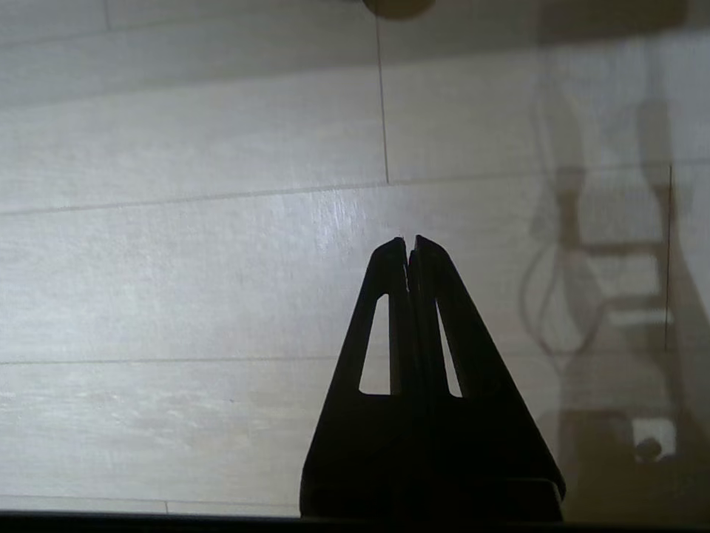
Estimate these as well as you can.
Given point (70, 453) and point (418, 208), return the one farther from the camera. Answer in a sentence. Of point (70, 453) and point (418, 208), the more distant from the viewpoint is point (70, 453).
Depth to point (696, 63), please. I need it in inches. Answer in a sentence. The camera sees point (696, 63) at a depth of 18.2 inches.
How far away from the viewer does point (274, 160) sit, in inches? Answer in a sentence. Point (274, 160) sits 21.7 inches from the camera.
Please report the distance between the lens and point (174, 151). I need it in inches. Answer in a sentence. Point (174, 151) has a depth from the camera of 22.6 inches.
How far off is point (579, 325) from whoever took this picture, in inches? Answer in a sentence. The photo places point (579, 325) at a depth of 20.3 inches.
